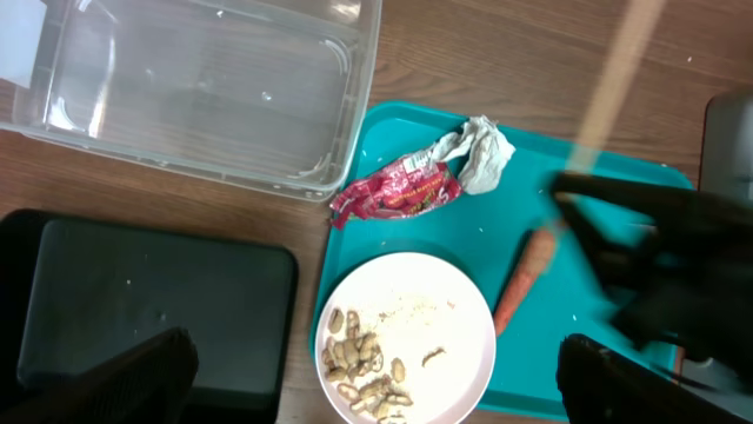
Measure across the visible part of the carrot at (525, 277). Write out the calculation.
True span: about 12.6 cm
Edges: (497, 335), (549, 231)
Apparent span = sqrt((549 - 497)^2 + (335 - 231)^2) = 116 px
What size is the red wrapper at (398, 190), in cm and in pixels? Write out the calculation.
True span: about 12.5 cm
Edges: (336, 217), (448, 170)
Apparent span = sqrt((448 - 336)^2 + (217 - 170)^2) = 121 px
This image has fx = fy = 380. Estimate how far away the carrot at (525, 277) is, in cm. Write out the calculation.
Depth = focal length * true span / apparent span = 380 * 12.6 / 116 = 41.3 cm
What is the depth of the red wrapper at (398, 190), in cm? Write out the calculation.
Depth = focal length * true span / apparent span = 380 * 12.5 / 121 = 39.3 cm
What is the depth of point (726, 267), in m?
0.17
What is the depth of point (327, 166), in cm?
40.5
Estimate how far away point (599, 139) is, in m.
0.45
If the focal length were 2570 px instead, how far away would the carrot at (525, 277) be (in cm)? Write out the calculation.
Depth = focal length * true span / apparent span = 2570 * 12.6 / 116 = 279.2 cm
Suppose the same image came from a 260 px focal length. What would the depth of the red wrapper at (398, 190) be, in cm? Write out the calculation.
Depth = focal length * true span / apparent span = 260 * 12.5 / 121 = 26.9 cm
